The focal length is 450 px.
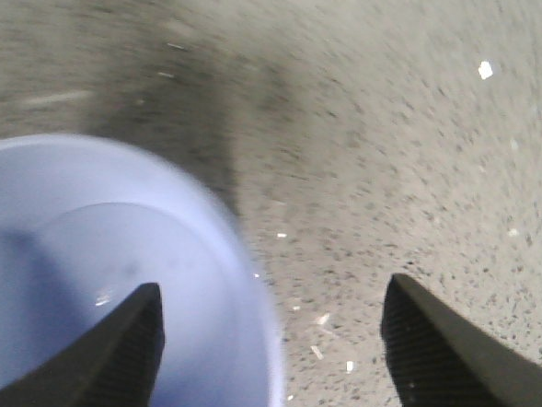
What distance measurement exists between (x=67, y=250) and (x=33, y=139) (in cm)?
6.5

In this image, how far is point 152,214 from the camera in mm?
194

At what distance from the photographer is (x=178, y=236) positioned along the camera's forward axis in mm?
194

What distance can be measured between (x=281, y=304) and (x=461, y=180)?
10.0 cm

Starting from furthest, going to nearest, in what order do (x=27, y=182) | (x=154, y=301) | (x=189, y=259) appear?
(x=189, y=259) > (x=27, y=182) > (x=154, y=301)

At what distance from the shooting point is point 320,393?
0.678 feet

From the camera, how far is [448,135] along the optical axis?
0.21 m

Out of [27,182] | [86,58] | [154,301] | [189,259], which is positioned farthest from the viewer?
[86,58]

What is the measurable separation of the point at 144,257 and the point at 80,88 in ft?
0.28

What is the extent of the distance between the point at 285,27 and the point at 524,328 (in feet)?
0.57

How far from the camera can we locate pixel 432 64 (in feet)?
0.68

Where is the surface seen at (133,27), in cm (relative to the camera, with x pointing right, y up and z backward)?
(-6.5, 8.4, -21.4)

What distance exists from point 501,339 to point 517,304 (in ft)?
0.06

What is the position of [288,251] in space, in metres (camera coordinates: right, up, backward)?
(0.008, -0.022, -0.208)

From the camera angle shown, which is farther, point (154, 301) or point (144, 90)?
point (144, 90)

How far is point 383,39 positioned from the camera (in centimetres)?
20.9

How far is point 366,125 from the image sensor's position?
208 millimetres

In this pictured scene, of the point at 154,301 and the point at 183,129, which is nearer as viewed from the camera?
the point at 154,301

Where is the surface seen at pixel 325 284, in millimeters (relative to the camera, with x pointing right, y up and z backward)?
(25, -37, -207)

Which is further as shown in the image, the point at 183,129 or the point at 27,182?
the point at 183,129

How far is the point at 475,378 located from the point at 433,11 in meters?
0.19

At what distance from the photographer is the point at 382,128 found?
0.21 meters

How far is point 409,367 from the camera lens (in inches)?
3.90
